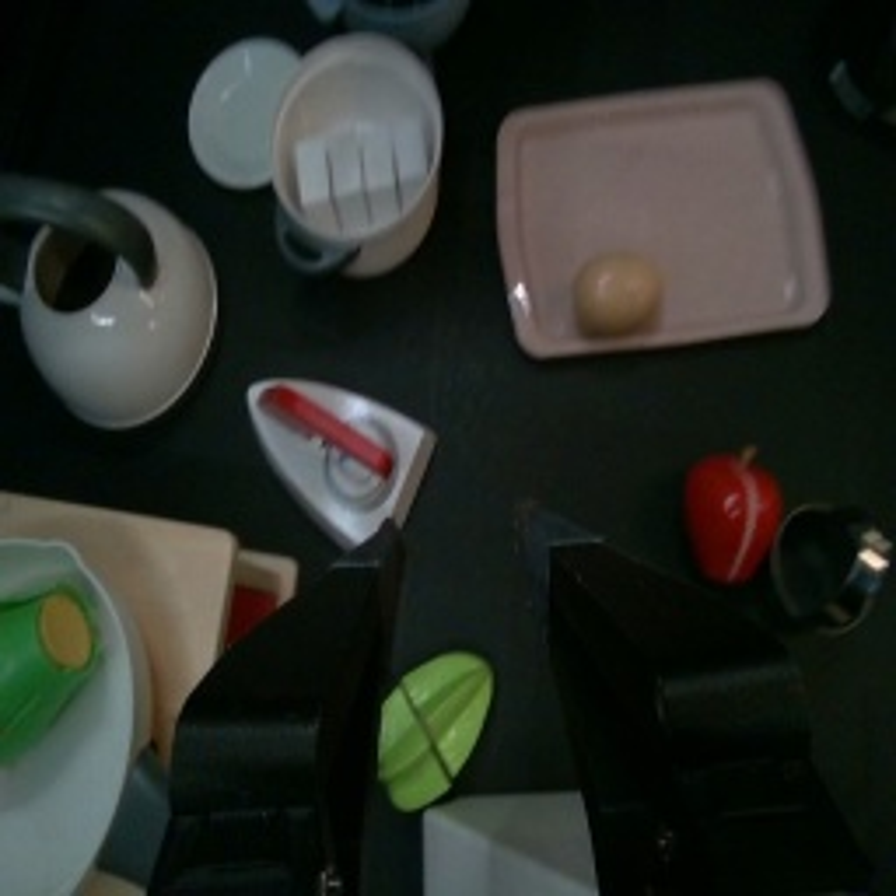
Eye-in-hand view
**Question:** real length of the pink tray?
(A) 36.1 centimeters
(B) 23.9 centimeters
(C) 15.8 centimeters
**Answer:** (B) 23.9 centimeters

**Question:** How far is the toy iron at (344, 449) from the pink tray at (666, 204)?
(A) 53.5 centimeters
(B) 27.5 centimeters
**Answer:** (B) 27.5 centimeters

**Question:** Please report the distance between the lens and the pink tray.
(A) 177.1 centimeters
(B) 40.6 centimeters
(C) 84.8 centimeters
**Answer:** (B) 40.6 centimeters

